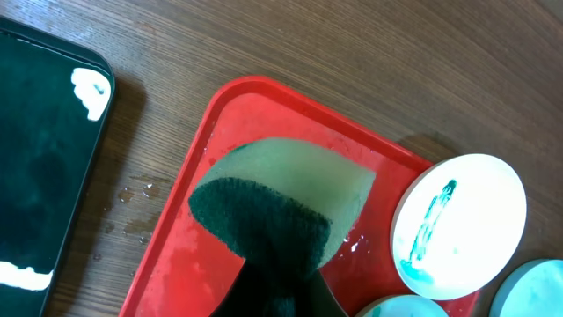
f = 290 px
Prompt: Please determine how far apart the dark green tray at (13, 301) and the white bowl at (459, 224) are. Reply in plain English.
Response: The segment joining the dark green tray at (13, 301) and the white bowl at (459, 224) has a length of 46.8 cm.

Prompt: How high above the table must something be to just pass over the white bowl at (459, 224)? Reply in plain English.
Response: The top of the white bowl at (459, 224) is 4.1 cm above the table.

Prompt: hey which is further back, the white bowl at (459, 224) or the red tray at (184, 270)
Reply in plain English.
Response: Measured from the camera, the farther of the white bowl at (459, 224) and the red tray at (184, 270) is the white bowl.

